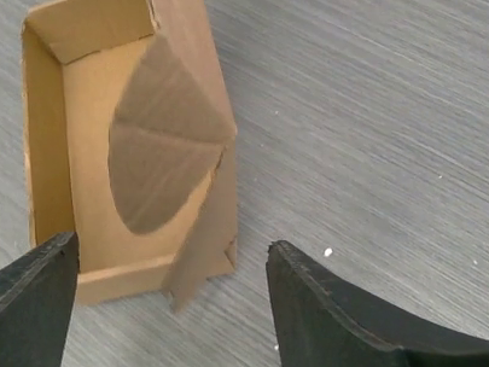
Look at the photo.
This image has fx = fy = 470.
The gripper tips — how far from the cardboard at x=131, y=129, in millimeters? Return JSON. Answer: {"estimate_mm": 57}
